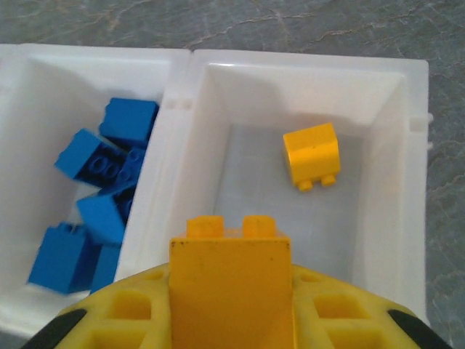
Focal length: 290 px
Question: To pan the camera from the blue lego @ (126,125) toward the yellow brick @ (310,148), which way should it turn, left or right?
A) left
B) right
Answer: B

Question: Which direction, right or left in the image, do you nudge the yellow brick @ (310,148) to move it nearer the blue lego @ (126,125)?
A) left
B) right
Answer: A

